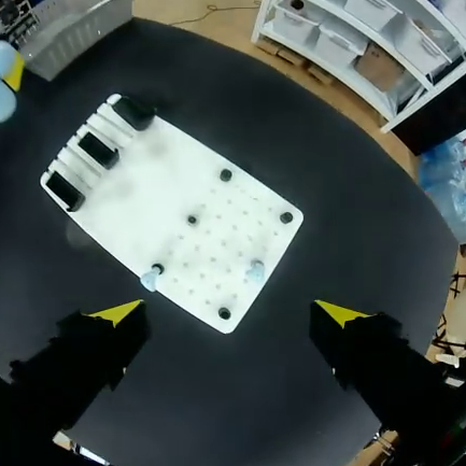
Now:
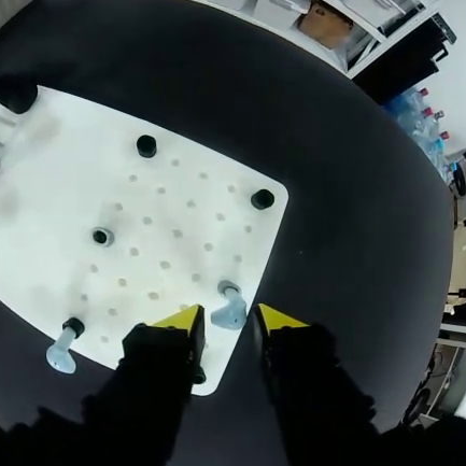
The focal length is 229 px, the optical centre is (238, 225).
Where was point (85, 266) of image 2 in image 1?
[175, 235]
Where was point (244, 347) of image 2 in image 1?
[258, 306]
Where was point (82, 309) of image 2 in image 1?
[166, 259]
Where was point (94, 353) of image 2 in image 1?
[165, 288]
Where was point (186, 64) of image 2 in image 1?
[253, 121]
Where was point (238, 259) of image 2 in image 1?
[266, 249]
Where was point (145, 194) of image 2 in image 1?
[220, 202]
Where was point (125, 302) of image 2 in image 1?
[195, 260]
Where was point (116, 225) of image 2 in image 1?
[200, 215]
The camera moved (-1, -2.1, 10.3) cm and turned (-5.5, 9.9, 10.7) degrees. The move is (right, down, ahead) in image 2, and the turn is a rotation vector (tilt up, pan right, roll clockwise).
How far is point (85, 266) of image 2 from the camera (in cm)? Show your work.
Same point in image 1: (175, 235)
Lens distortion: too large to triangulate
Depth ≈ 11.2 cm
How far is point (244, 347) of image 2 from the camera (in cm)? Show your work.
Same point in image 1: (258, 306)
Lens distortion: too large to triangulate
Depth ≈ 14.1 cm
